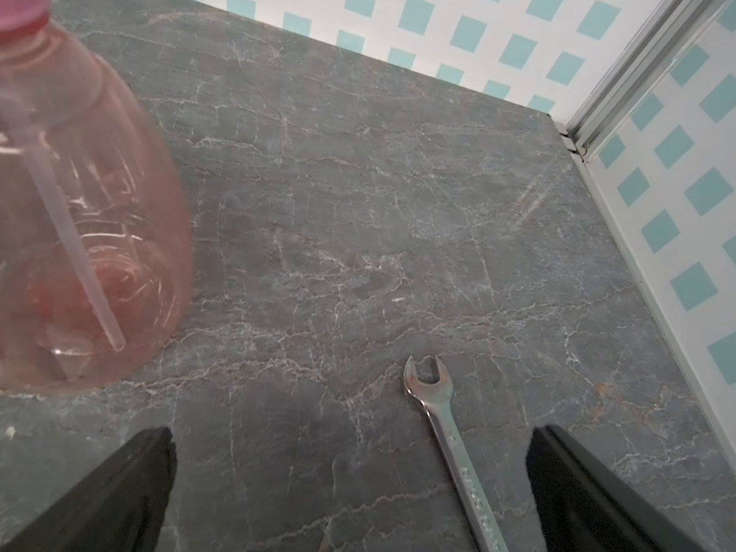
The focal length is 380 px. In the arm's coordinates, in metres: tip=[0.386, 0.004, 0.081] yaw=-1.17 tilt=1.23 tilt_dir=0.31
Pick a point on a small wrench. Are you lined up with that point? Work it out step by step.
Small wrench: at (434, 394)
Where the gripper would land if lowered straight down: (302, 515)
Gap right in the image ≈ 0.060 m
Gap up in the image ≈ 0.049 m
Image right, in the arm's axes = (cos(yaw), sin(yaw)) = (cos(-1.17), sin(-1.17)) = (0.390, -0.921)
Image up, in the arm's axes = (-sin(yaw), cos(yaw)) = (0.921, 0.390)
Move = gap right * image right + gap up * image up = 0.060 * (0.390, -0.921) + 0.049 * (0.921, 0.390) = (0.069, -0.036) m
Target = tip + move = (0.386, 0.004) + (0.069, -0.036) = (0.455, -0.032) m
Length of the move = sqrt(0.069^2 + (-0.036)^2) = 0.078 m
Lined up (within 0.02 m)? 0.078 >= 0.02, so no
